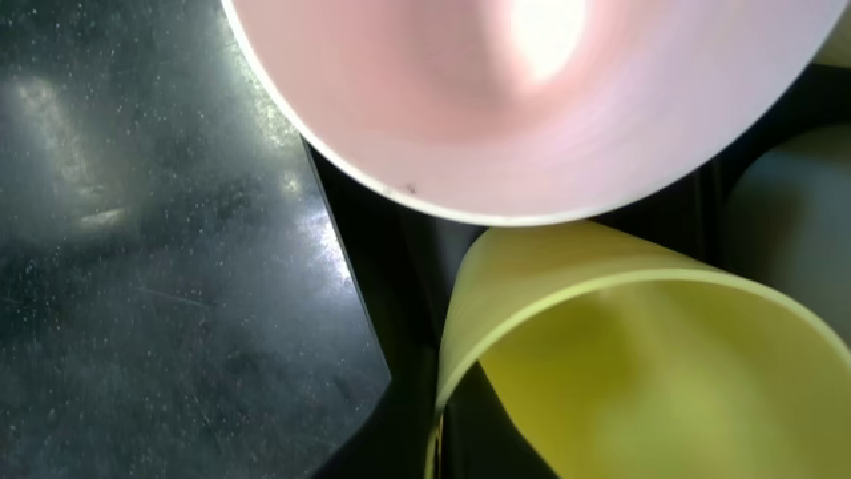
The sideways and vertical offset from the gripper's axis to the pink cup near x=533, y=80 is 31 millimetres to the right and 60 millimetres up.
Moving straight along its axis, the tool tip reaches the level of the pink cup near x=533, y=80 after 68 millimetres.
